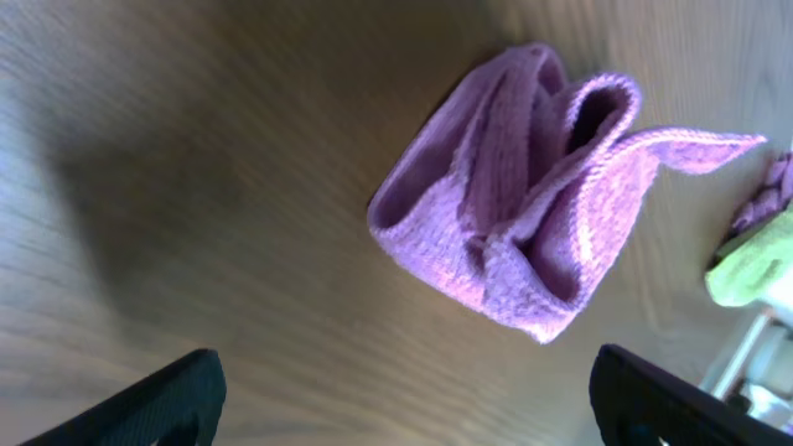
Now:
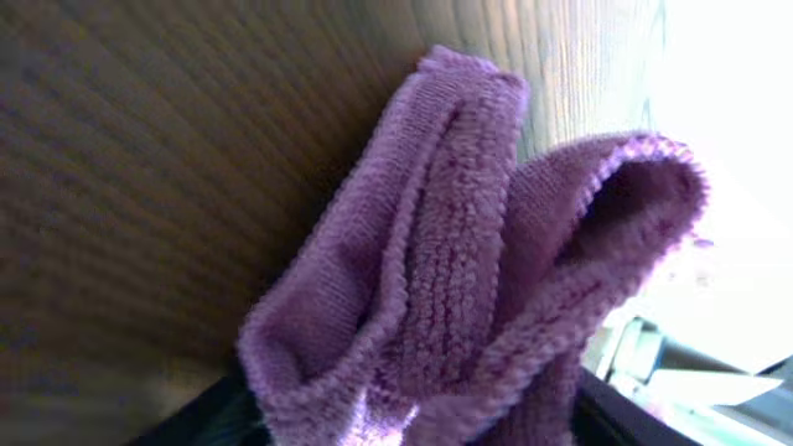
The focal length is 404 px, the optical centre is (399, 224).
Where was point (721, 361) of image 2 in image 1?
out of view
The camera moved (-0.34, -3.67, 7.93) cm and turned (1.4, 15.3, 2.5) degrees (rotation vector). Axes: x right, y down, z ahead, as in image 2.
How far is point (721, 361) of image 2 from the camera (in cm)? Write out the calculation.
Match in image 1: out of view, so can't triangulate
Depth by eye ≈ 124.8 cm
